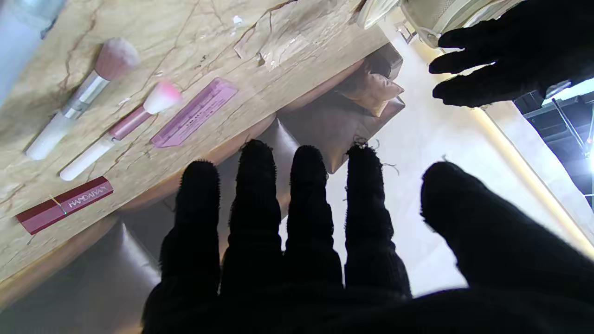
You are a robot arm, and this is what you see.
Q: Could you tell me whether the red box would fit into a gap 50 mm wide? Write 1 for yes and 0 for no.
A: 1
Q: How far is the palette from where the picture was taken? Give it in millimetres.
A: 298 mm
